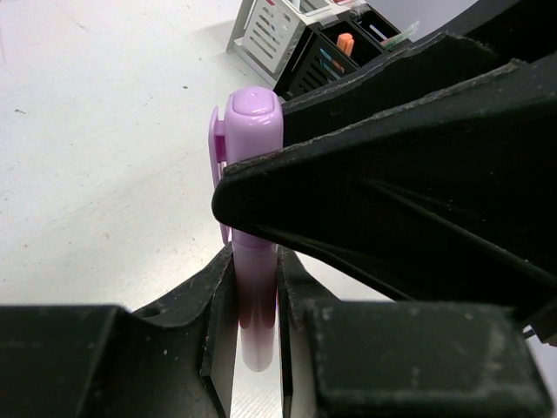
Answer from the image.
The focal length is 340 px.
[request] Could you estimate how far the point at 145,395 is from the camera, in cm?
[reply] 4.2 cm from the camera.
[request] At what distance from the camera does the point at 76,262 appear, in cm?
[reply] The depth is 32.7 cm.
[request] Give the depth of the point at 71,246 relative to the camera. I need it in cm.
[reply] The point at 71,246 sits about 33.2 cm away.
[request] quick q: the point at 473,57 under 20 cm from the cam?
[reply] Yep.
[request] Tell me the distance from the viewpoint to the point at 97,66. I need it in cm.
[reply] Around 44.9 cm.
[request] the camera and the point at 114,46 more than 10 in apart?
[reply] Yep.
